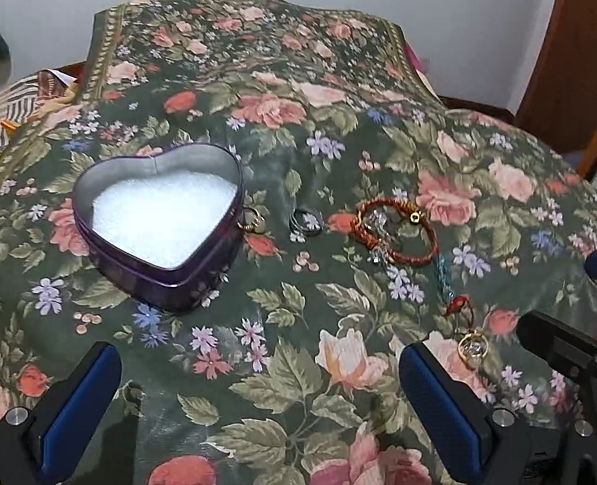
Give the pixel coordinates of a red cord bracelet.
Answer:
(397,238)

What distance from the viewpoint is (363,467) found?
0.117 metres

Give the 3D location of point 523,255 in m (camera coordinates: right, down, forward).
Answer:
(0.158, 0.007, 0.194)

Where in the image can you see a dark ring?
(306, 219)

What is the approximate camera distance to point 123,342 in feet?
0.445

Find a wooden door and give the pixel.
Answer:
(585, 36)

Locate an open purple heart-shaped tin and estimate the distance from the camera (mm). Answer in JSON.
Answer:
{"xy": [160, 221], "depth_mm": 164}

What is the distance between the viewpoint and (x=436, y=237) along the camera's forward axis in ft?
0.716

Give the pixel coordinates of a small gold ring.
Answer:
(251,219)

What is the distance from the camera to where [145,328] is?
0.475ft

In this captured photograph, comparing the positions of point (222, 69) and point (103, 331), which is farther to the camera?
point (222, 69)

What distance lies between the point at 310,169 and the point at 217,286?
109 millimetres

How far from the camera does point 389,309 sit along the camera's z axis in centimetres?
17.7

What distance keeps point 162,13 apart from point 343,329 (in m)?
0.678

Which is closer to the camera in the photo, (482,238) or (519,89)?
(482,238)

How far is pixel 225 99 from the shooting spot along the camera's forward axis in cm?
25.4

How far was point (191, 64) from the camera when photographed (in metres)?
0.510

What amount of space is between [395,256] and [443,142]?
0.142 m

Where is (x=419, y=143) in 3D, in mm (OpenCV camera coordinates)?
(106, -84, 268)

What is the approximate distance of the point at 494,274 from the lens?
195mm

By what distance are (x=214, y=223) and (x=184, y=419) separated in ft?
0.301

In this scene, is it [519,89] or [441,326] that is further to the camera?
[519,89]
